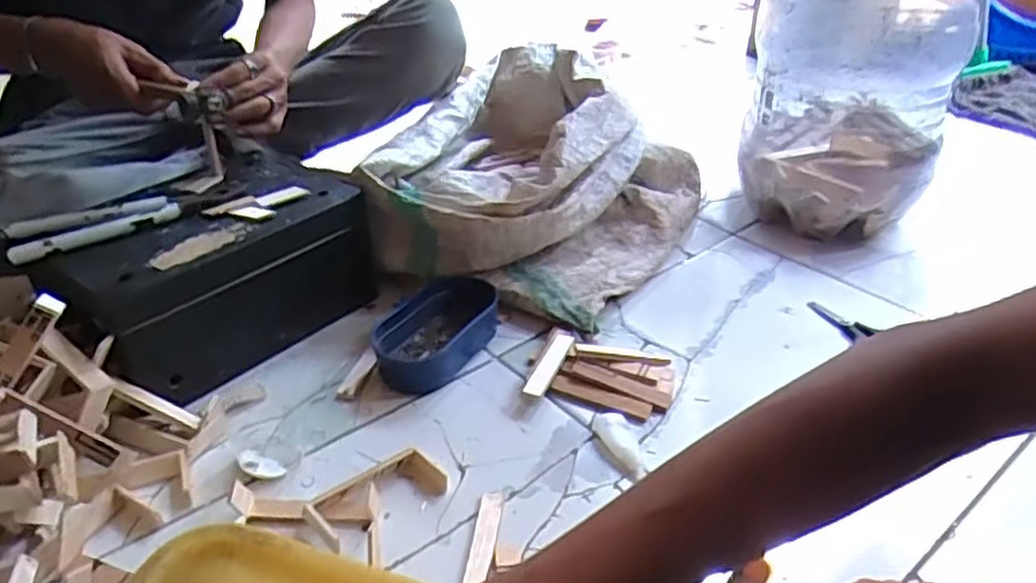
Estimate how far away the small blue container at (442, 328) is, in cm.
75.5
